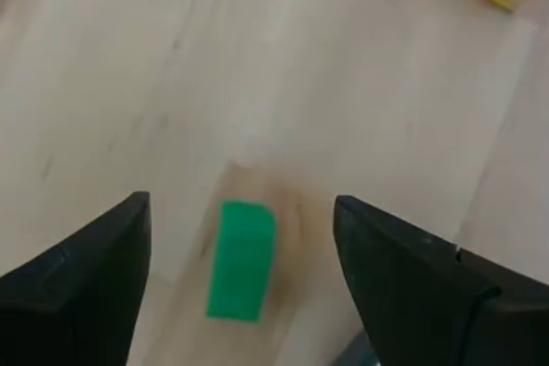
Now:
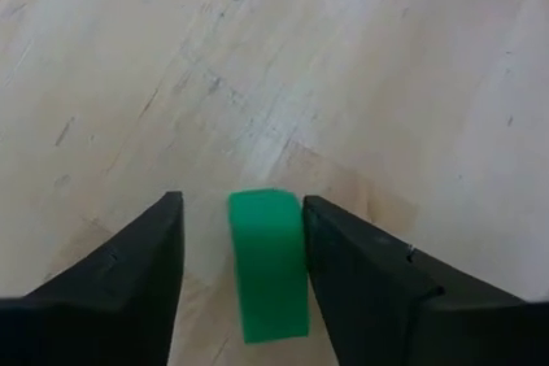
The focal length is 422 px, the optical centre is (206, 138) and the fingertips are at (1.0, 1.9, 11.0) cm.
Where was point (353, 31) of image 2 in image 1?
[278, 61]
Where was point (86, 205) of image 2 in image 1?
[74, 216]
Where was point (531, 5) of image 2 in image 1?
[425, 26]
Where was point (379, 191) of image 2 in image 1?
[306, 194]
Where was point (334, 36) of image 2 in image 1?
[262, 67]
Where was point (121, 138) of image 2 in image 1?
[95, 167]
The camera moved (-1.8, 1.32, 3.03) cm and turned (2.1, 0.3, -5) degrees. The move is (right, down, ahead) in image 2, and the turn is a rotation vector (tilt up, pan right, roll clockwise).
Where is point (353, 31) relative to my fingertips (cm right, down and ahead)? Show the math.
Match in image 1: (278, 61)
Lens distortion: small
Without the rotation = (278, 61) rotated by (-2.1, -0.3, 5) degrees = (281, 83)
Parallax in x = 281 - 353 = -72 px
Pixels from centre = 281 - 206 = 75 px
Depth = (focal length · move right - pixels from centre · move ahead) / parallax = (422 · (-1.8) - 75 · 3.03) / (-72) = (-759.6 - 227.25) / (-72) = -986.85 / (-72) = 13.7 cm
Right of the camera = (x - centre x) · depth / focal length = (353 - 206) · 13.7 / 422 = 4.8 cm
Down from the camera = (y - centre y) · depth / focal length = (31 - 138) · 13.7 / 422 = -3.5 cm
From the fingertips = (right, down, depth) - fingertips = (4.8, -3.5, 13.7) - (1.0, 1.9, 11.0) = (3.8, -5.4, 2.7) cm
Would the fingertips close on that exact spot? no
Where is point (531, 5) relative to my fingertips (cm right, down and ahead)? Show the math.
Match in image 1: (425, 26)
Lens distortion: small
Without the rotation = (425, 26) rotated by (-2.1, -0.3, 5) degrees = (429, 62)
Parallax in x = 429 - 531 = -102 px
Pixels from centre = 429 - 206 = 223 px
Depth = (focal length · move right - pixels from centre · move ahead) / parallax = (422 · (-1.8) - 223 · 3.03) / (-102) = (-759.6 - 675.69) / (-102) = -1435.29 / (-102) = 14.1 cm
Right of the camera ≈ 11.0 cm
Down from the camera ≈ -4.5 cm
From the fingertips = (right, down, depth) - fingertips = (11.0, -4.5, 14.1) - (1.0, 1.9, 11.0) = (10.0, -6.4, 3.1) cm
Would the fingertips close on that exact spot? no
